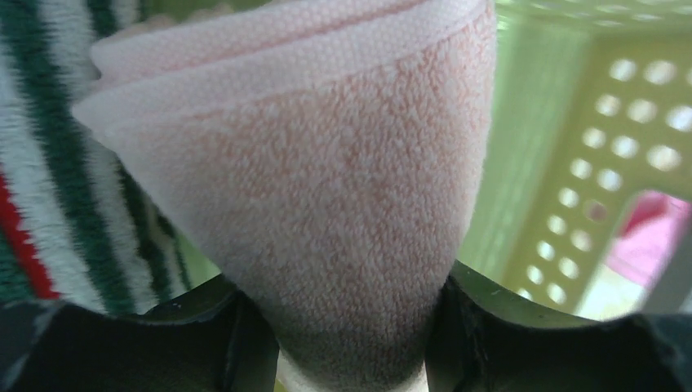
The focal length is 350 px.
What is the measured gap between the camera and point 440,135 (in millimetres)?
67

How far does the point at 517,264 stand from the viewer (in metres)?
0.192

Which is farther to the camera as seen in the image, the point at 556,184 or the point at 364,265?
the point at 556,184

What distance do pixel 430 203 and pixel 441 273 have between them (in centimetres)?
2.3

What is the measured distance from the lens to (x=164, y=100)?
58 mm

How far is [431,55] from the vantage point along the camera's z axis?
2.36 inches

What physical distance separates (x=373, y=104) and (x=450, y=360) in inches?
2.79

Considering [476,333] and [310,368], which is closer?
[476,333]

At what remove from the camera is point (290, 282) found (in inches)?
3.05

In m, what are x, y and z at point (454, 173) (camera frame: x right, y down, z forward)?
(0.021, -0.005, 0.073)

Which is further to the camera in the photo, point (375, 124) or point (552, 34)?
point (552, 34)

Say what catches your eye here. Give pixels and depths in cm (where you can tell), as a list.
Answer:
- salmon towel (326,204): 6.7 cm
- green basket (587,163)

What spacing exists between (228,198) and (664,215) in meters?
0.224

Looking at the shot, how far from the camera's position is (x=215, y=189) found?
6.5 cm

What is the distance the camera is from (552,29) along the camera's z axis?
0.150 metres

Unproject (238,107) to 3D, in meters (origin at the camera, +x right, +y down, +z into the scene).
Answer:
(-0.018, -0.014, 0.057)

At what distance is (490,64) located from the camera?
69 mm

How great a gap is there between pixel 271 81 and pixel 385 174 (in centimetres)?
2.6
